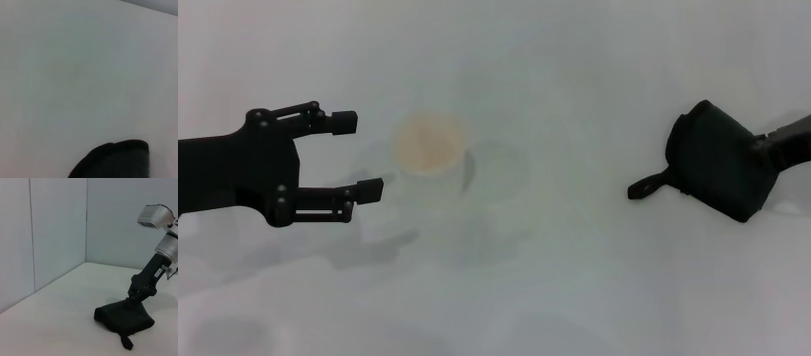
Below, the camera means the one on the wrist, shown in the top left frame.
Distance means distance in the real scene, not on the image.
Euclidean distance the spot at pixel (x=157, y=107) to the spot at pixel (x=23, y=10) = 26.5 centimeters
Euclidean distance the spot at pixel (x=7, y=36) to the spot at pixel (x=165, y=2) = 24.6 centimeters
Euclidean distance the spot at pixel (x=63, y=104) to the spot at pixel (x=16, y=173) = 9.1 centimeters
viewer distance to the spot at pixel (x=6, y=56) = 34.7 centimeters
